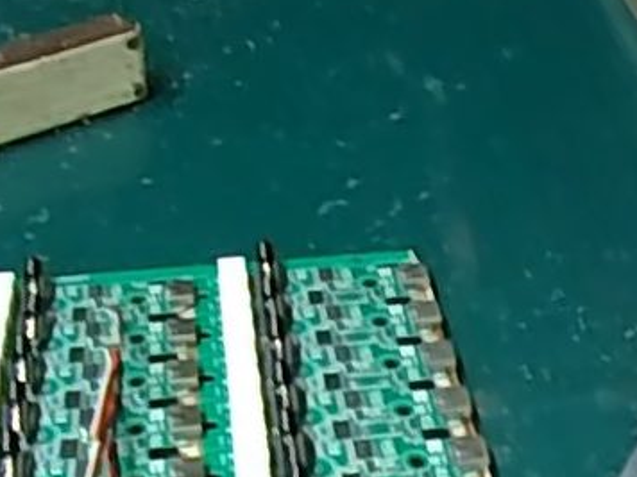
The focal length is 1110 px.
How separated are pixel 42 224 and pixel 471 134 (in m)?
0.145

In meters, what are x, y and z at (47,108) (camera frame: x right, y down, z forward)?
(-0.092, -0.044, 0.368)

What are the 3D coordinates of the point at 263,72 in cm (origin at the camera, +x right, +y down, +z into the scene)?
(-2.0, -6.2, 41.0)

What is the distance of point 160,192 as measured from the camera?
0.348 meters

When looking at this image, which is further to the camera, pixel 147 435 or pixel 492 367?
pixel 492 367

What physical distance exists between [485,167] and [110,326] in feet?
0.442

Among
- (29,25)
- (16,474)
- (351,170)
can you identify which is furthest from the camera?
(29,25)

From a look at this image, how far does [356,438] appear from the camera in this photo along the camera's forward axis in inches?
10.20

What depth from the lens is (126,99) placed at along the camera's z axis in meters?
0.386

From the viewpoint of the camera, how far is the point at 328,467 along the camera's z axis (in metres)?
0.252

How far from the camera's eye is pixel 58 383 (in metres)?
0.271

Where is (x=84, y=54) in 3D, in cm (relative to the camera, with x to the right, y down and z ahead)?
(-7.8, -6.2, 36.6)

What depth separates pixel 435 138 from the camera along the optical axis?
1.223 ft

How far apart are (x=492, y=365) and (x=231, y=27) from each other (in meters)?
0.206

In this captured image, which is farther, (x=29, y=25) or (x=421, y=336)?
(x=29, y=25)

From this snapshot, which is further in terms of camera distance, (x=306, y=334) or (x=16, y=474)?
(x=306, y=334)

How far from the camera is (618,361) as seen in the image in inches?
11.27

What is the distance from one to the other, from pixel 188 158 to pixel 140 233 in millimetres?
42

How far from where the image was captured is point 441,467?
252 mm

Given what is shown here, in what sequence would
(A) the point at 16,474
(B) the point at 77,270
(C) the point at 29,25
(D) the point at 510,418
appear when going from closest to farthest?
(A) the point at 16,474 < (D) the point at 510,418 < (B) the point at 77,270 < (C) the point at 29,25

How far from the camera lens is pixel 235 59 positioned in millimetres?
417

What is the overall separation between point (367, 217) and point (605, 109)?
0.331ft

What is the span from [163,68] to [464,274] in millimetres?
151
